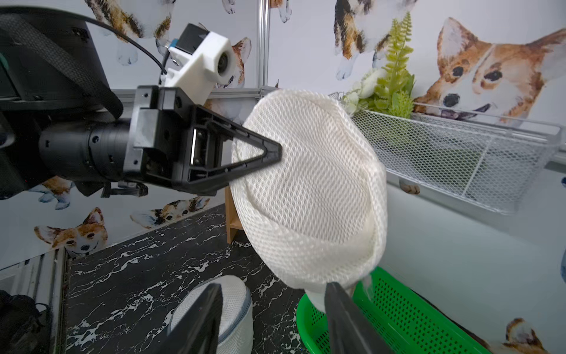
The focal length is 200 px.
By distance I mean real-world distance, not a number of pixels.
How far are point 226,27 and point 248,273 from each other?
0.749 meters

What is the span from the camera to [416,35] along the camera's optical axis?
43.5cm

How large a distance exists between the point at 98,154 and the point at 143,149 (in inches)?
2.58

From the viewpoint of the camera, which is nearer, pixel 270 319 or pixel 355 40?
pixel 270 319

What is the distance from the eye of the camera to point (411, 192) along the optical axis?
20.39 inches

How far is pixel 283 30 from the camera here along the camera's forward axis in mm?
697

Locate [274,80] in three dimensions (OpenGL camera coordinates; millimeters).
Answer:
(-1, 368, -787)

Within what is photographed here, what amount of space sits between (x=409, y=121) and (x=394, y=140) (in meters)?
0.049

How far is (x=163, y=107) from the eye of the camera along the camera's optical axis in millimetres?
152

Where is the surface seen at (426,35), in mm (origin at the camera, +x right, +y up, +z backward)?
(325, 286, -423)

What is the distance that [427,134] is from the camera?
1.158 feet

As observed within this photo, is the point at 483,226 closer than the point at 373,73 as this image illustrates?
No

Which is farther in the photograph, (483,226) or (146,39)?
(146,39)

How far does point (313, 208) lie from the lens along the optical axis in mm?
170

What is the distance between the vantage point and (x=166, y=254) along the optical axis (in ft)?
2.006

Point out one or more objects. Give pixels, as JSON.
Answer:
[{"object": "white mesh laundry bag", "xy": [309, 190]}]

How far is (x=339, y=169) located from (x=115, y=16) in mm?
668

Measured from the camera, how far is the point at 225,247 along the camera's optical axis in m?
0.650
